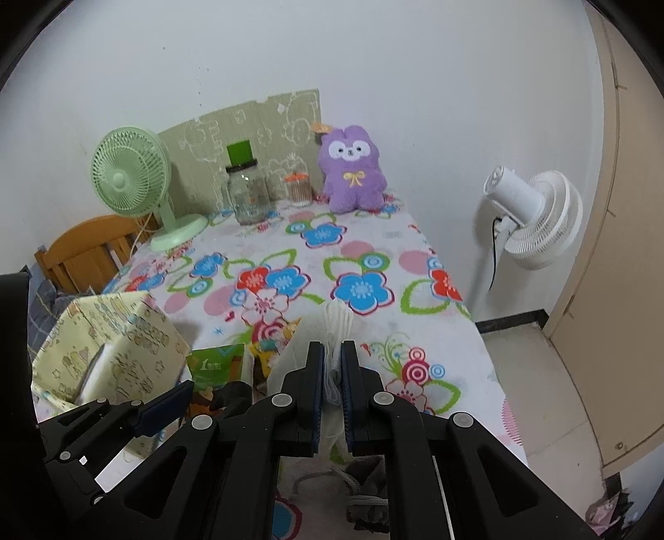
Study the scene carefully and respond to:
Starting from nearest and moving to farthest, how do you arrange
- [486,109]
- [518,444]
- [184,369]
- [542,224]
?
1. [518,444]
2. [184,369]
3. [542,224]
4. [486,109]

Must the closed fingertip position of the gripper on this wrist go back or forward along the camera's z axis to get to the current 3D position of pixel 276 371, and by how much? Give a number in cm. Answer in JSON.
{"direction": "forward", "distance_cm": 2.2}

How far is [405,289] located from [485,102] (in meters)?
0.618

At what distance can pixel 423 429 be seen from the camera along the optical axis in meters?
0.062

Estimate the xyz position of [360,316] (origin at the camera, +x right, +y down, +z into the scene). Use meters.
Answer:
(0.036, 0.037, 0.296)

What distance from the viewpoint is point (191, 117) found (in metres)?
0.492

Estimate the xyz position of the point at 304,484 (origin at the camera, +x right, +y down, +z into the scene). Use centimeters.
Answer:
(-2.0, 15.9, 15.7)

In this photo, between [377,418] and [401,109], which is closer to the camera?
[377,418]

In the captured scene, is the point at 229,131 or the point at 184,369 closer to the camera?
the point at 184,369

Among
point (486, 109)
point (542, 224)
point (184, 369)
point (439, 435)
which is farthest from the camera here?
point (486, 109)

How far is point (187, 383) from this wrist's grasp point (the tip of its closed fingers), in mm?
100

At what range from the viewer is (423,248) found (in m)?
0.392

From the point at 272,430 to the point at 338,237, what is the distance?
40.4 cm

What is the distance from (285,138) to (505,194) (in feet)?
1.819

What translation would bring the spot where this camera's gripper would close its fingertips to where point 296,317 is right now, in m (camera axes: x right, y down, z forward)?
(-0.041, 0.003, 0.177)

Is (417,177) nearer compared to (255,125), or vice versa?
(255,125)

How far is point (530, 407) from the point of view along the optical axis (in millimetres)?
734

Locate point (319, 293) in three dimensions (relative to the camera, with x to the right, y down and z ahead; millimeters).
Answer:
(-13, 11, 338)

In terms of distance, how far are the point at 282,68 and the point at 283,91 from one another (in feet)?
0.213

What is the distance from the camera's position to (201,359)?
0.159 meters

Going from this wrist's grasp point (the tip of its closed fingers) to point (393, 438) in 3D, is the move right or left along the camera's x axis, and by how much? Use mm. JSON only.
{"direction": "right", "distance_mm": 17}

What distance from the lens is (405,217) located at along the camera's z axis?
48.5cm

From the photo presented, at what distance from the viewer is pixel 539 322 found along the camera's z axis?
40.04 inches

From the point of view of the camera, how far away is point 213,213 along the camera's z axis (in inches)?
26.08

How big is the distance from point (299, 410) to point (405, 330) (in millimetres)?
216

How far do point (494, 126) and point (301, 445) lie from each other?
2.682ft

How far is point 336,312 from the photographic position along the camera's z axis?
135 millimetres
